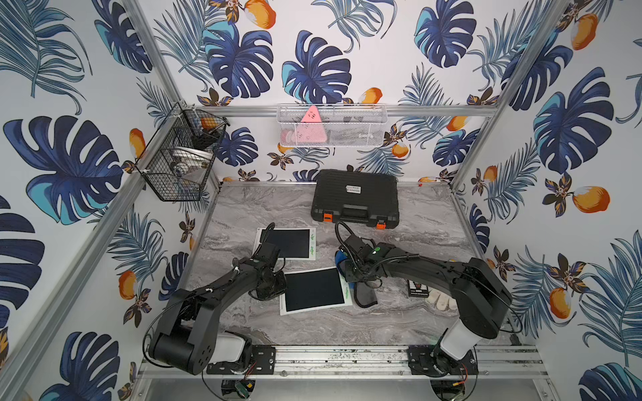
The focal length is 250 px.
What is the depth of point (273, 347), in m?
0.79
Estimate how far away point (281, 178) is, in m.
1.28
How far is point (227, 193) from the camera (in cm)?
120.5
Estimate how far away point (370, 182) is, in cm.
120.5
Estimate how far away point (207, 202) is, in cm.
120.2
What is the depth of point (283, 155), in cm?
115.9
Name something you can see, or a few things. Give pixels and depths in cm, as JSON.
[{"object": "black wire basket", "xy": [178, 165], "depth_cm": 84.8}, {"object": "black plastic tool case", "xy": [348, 196], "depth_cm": 110.9}]
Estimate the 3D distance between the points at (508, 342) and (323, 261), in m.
0.66
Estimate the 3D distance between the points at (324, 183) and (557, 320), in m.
0.91
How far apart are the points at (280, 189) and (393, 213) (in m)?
0.55
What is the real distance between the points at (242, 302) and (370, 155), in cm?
81.7
